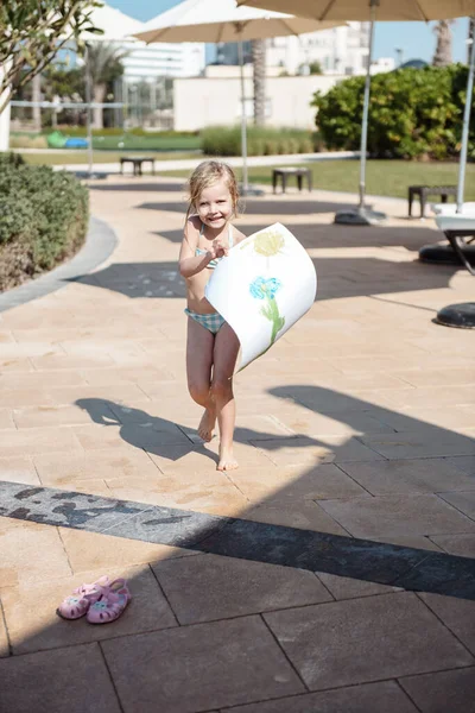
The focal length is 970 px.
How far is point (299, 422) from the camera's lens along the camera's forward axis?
5.23 meters

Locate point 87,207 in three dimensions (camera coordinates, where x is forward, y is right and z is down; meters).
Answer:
(11.99, -1.86, -1.85)

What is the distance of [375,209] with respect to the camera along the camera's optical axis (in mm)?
15953

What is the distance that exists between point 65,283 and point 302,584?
643 cm

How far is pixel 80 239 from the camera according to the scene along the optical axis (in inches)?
454

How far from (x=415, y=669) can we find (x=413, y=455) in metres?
1.97

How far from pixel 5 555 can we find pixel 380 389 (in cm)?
294

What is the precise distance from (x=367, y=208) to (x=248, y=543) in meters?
11.5

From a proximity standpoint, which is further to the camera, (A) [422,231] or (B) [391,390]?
(A) [422,231]

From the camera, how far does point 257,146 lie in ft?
103

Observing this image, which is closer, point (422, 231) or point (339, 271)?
point (339, 271)

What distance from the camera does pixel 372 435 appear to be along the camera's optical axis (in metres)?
4.99

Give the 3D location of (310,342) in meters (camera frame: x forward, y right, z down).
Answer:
(7.03, 0.53, -0.10)

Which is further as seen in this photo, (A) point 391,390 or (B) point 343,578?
(A) point 391,390

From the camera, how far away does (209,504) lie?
4.00 metres

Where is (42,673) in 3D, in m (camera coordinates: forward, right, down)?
(2.76, -0.56, 0.90)

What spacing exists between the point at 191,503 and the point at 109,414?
1417 millimetres

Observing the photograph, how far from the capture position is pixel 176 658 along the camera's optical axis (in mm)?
2832

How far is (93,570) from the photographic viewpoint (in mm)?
3398

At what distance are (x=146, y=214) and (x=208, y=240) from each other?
37.4ft

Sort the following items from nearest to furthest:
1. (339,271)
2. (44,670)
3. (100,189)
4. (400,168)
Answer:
(44,670)
(339,271)
(100,189)
(400,168)

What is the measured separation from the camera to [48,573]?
3.38 meters

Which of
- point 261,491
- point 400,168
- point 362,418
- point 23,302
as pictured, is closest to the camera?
point 261,491
